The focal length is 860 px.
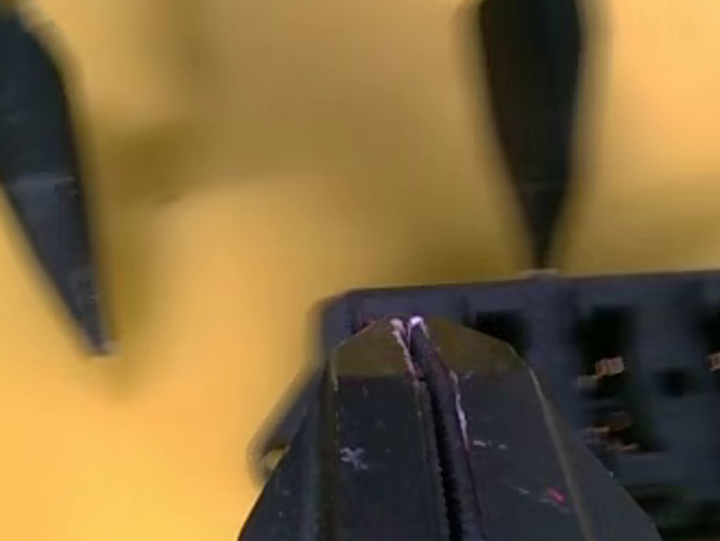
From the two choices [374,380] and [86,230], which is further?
[86,230]

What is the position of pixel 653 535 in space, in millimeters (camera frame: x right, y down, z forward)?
(22, 20, 65)

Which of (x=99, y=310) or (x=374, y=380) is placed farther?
(x=99, y=310)

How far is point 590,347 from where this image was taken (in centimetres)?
12.6

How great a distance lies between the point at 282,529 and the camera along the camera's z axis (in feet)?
0.209

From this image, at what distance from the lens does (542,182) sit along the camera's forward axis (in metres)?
0.143

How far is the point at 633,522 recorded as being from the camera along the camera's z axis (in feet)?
0.216

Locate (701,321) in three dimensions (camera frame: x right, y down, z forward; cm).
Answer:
(5.0, 0.8, 12.6)

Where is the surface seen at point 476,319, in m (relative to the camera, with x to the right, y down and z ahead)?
(0.017, 0.007, 0.127)

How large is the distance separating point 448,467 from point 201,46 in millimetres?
128

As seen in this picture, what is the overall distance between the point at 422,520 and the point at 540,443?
1.3cm

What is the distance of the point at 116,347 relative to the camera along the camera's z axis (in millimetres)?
145

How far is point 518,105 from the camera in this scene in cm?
14.8

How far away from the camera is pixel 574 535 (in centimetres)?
6.2

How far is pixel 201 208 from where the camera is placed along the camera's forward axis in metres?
0.158

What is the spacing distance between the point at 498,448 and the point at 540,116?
88mm

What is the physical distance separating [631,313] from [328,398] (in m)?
0.068

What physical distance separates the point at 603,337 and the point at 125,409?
7.6 centimetres

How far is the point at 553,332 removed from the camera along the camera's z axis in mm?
124

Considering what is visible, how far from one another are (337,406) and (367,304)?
6.0 cm
